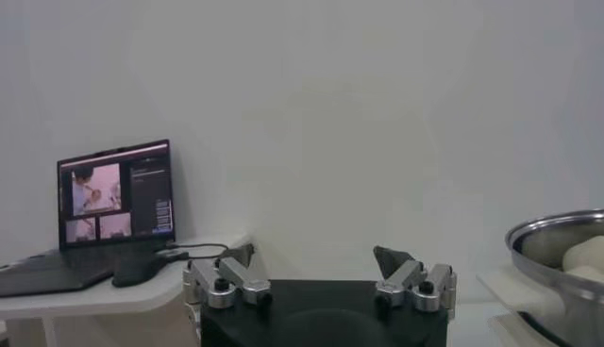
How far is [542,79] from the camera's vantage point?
0.614m

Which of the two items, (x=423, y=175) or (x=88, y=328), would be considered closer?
(x=423, y=175)

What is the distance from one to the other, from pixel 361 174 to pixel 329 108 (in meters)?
0.169

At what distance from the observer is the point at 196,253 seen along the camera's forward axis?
2.108 ft

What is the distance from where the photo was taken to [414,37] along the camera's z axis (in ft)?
2.202

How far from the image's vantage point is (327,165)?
2.376 ft

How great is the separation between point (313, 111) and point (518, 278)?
520 mm

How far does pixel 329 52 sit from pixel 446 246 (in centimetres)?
50.5

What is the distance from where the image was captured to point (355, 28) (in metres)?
0.702

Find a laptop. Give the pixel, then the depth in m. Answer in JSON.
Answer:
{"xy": [118, 202], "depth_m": 0.827}

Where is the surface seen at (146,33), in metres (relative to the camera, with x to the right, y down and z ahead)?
(-0.426, -0.384, 0.837)

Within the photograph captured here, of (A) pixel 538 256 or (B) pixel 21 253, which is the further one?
(B) pixel 21 253

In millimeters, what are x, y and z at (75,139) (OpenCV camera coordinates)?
(-673, -105, 905)

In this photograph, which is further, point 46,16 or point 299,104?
point 46,16

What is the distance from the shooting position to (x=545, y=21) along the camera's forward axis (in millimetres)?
608

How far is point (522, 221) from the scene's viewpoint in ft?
2.060

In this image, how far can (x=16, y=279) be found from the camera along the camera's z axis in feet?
2.095

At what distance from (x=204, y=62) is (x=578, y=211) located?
81.6cm
